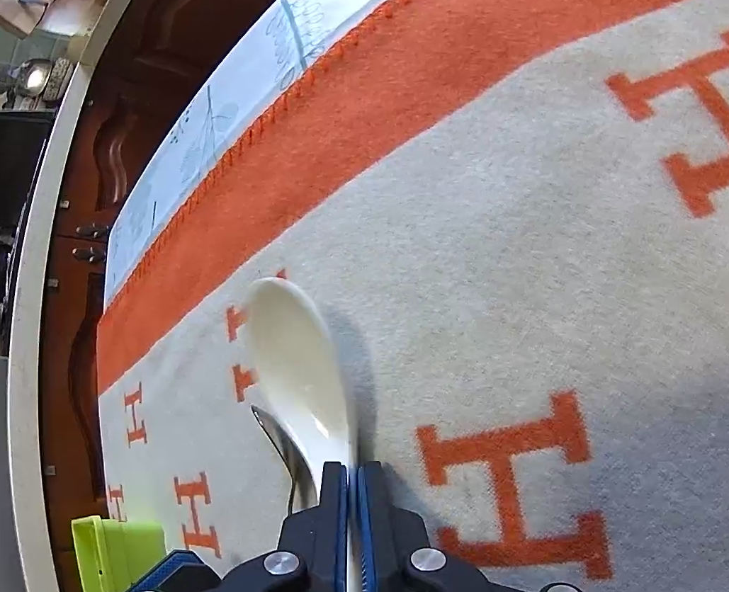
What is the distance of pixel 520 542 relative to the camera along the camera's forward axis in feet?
0.28

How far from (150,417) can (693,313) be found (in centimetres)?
27.9

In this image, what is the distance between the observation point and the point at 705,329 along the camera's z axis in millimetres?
67

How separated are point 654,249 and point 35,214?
2.092 feet

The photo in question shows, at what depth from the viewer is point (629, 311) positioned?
0.08m

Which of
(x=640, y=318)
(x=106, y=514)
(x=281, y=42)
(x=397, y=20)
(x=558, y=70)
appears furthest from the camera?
(x=106, y=514)

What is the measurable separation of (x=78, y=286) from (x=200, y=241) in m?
0.39

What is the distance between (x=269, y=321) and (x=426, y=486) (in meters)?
0.08

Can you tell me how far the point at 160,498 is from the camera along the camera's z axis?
22.3cm

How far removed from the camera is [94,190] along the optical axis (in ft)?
1.84

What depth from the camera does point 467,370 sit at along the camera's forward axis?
0.10 metres

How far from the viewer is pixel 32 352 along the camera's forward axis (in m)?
0.39

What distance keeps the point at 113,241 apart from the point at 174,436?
0.29 meters

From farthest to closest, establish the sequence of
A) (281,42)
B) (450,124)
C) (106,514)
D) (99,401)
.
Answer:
(106,514) → (99,401) → (281,42) → (450,124)

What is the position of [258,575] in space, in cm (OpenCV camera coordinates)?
(-2.0, 5.1, 6.6)

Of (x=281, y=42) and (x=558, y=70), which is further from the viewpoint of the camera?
(x=281, y=42)

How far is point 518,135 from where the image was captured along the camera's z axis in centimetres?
10.5

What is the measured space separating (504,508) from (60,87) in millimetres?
1061

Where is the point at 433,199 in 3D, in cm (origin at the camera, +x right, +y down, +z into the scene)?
(1.9, -2.8, 12.1)

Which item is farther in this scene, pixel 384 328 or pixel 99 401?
pixel 99 401

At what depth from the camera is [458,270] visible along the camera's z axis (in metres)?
0.11

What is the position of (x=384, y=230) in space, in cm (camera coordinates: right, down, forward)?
(0.6, -2.0, 13.2)

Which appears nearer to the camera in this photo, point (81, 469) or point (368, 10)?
point (368, 10)
